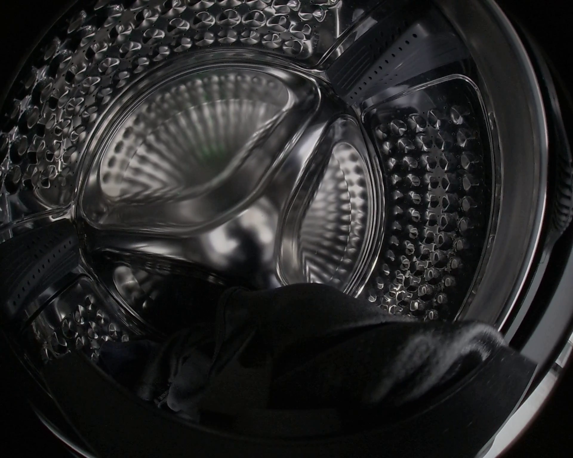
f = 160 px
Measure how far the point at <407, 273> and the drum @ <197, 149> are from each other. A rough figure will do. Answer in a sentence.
The vector from the point at <407, 273> to the drum @ <197, 149> has a length of 35 cm.
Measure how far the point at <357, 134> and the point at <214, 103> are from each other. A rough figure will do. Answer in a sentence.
The vector from the point at <357, 134> to the point at <214, 103> has a length of 22 cm.
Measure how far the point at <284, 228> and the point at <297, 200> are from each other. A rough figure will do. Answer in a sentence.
The vector from the point at <284, 228> to the point at <297, 200> has a length of 4 cm.
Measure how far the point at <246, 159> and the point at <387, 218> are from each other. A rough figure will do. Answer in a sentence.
The vector from the point at <246, 159> to the point at <387, 218> has a length of 25 cm.
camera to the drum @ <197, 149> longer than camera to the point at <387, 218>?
No
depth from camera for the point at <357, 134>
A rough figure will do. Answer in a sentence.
The z-distance from the camera to the point at <357, 134> is 21 cm.
